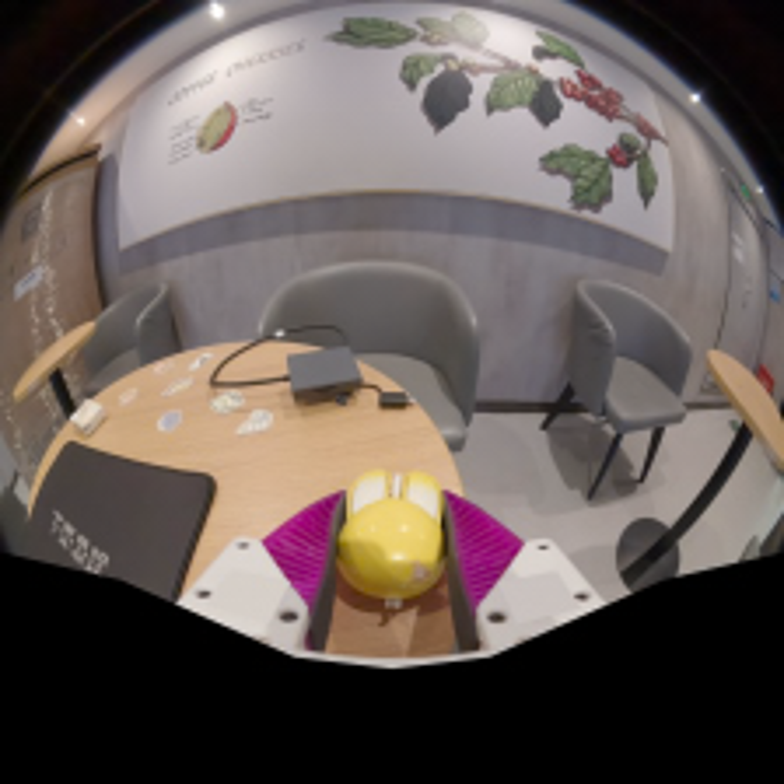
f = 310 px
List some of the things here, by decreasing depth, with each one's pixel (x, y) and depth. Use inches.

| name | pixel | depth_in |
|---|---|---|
| gray chair | [628, 362] | 46.2 |
| gray chair | [407, 323] | 41.7 |
| white sticker | [229, 400] | 12.3 |
| round wooden table | [159, 414] | 11.2 |
| white sticker | [257, 421] | 11.2 |
| white sticker | [173, 418] | 11.1 |

